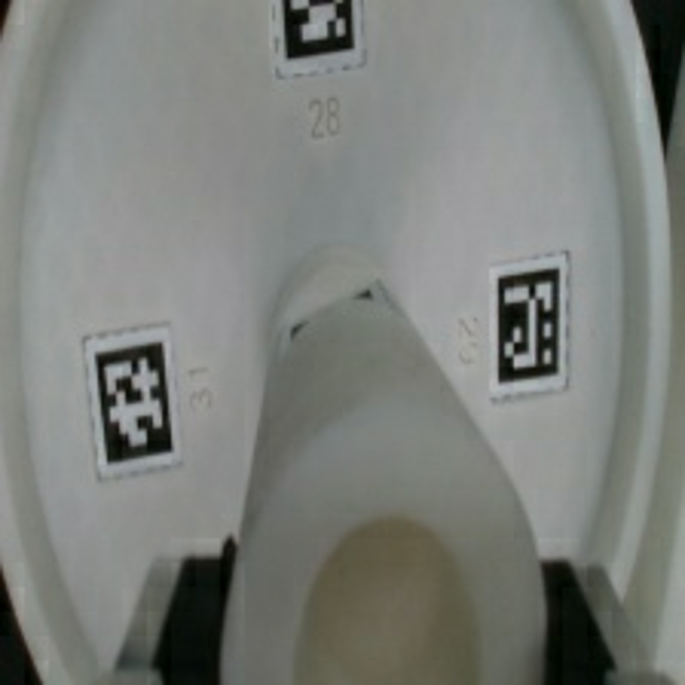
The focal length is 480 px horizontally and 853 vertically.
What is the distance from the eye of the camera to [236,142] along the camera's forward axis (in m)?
0.144

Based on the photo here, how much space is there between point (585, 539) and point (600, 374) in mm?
32

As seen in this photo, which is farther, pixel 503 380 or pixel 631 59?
pixel 503 380

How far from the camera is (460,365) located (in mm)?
158

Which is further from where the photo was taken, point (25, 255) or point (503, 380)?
point (503, 380)

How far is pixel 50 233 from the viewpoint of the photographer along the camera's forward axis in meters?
0.140

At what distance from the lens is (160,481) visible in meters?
0.154

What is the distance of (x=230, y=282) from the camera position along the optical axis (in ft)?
0.490

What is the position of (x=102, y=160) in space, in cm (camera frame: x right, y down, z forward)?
(-7.1, -2.9, 14.1)

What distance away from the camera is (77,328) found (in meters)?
0.146

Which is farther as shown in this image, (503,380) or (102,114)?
(503,380)

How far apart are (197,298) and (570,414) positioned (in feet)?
0.403

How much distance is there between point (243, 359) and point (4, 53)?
3.01 inches

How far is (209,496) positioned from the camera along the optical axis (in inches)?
6.17

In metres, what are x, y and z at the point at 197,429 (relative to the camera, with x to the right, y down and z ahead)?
(-0.048, 0.017, 0.154)

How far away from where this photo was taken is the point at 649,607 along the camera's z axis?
0.503 feet

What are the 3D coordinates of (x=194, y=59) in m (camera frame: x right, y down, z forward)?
(-0.044, -0.045, 0.140)

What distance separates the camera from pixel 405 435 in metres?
0.066

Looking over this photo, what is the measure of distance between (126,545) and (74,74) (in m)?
0.082

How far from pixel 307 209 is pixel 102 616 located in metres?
0.100

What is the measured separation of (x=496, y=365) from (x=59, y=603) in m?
0.144
